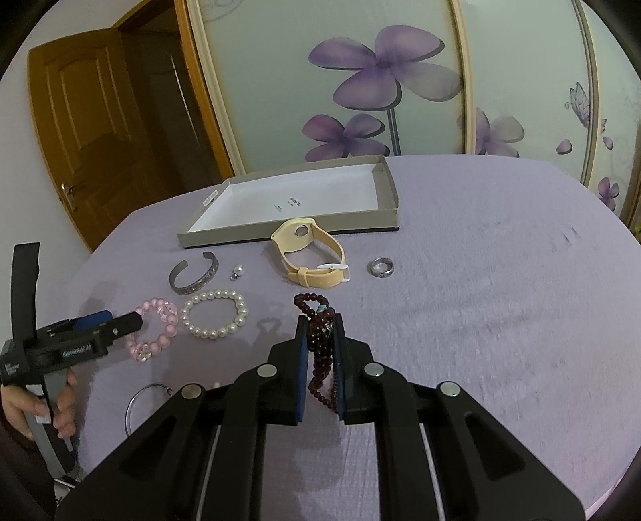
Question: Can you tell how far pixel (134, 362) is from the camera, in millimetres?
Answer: 182 millimetres

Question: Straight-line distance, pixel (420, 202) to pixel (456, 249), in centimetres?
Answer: 10.1 centimetres

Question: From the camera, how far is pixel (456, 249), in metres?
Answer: 0.222 metres

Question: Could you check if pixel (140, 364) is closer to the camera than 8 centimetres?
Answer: no

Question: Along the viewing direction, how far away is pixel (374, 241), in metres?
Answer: 0.255 metres

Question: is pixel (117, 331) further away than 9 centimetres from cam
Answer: yes

